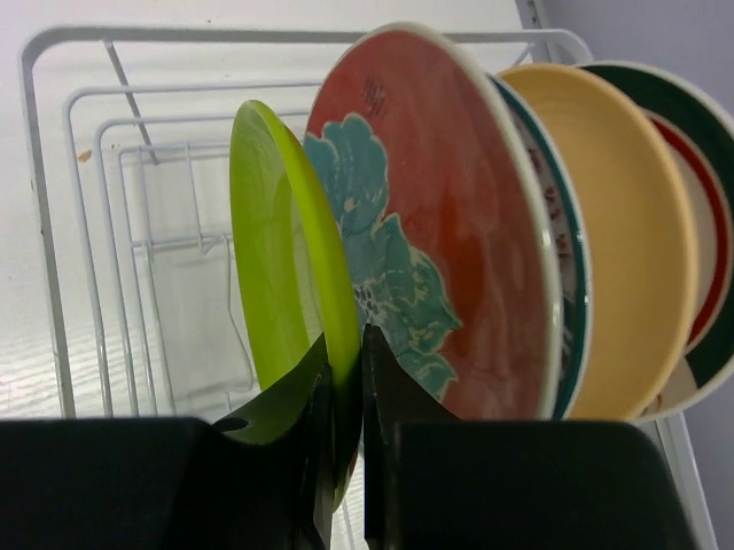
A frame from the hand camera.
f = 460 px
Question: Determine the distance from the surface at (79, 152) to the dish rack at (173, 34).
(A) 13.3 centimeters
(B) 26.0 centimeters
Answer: (A)

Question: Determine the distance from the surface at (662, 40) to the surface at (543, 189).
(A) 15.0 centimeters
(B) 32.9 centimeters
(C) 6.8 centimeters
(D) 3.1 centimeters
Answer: (B)

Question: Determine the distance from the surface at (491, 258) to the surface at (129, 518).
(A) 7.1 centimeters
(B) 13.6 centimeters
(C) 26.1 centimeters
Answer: (B)

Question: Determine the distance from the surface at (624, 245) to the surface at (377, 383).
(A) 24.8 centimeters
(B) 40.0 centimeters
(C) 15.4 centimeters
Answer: (C)

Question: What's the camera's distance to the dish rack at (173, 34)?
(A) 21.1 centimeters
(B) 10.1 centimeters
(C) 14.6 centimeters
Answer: (A)

